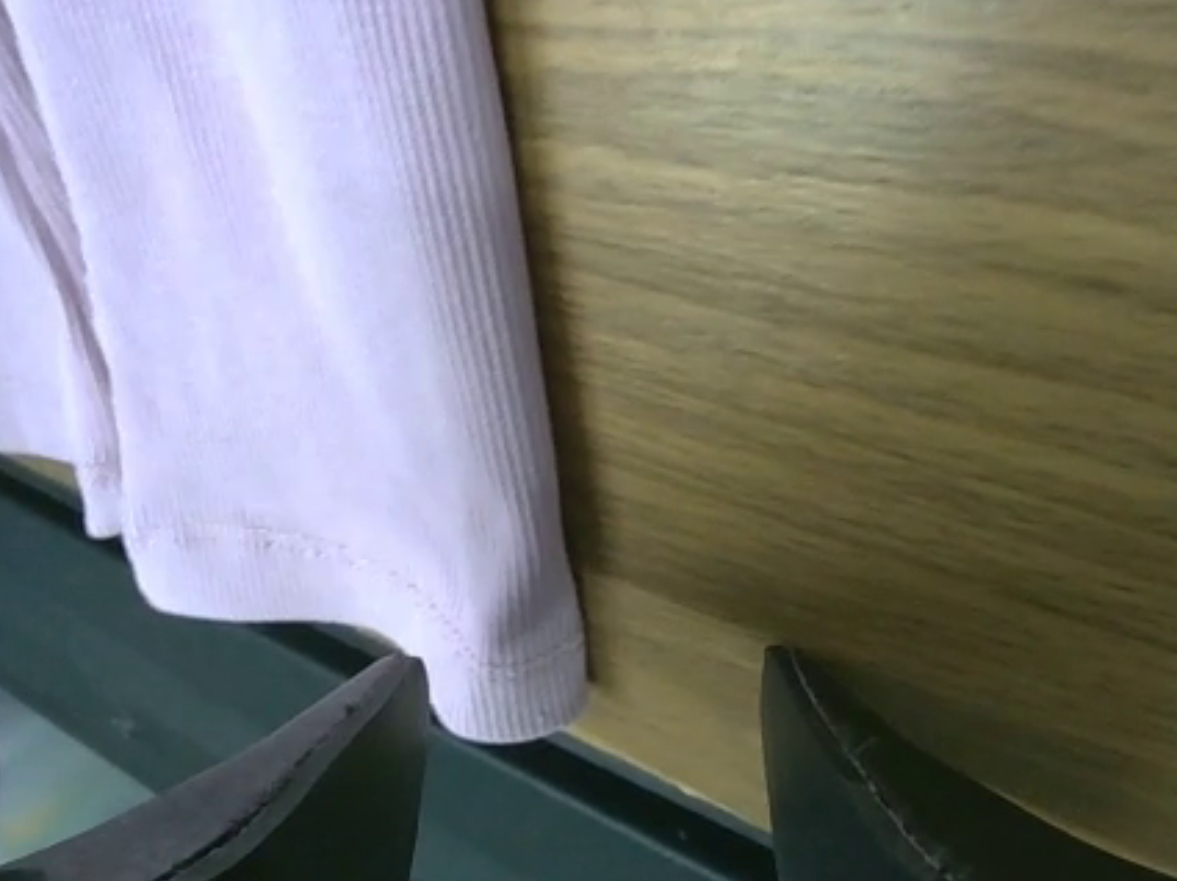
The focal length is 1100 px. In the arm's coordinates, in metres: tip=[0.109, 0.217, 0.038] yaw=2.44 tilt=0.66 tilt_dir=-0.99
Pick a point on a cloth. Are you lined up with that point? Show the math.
Cloth: at (142, 137)
Where the gripper would land if lowered vertically: (657, 612)
Error right in the image ≈ -0.077 m
Error up in the image ≈ 0.058 m
Image right, in the arm's axes = (cos(yaw), sin(yaw)) = (cos(2.44), sin(2.44)) = (-0.764, 0.645)
Image up, in the arm's axes = (-sin(yaw), cos(yaw)) = (-0.645, -0.764)
Move = error right × image right + error up × image up = -0.077 × (-0.764, 0.645) + 0.058 × (-0.645, -0.764) = (0.021, -0.094) m
Target = tip + move = (0.109, 0.217) + (0.021, -0.094) = (0.130, 0.123) m
Distance to move = √(0.021² + (-0.094)²) = 0.096 m
Lined up (within 0.02 m)? 0.096 ≥ 0.02, so no
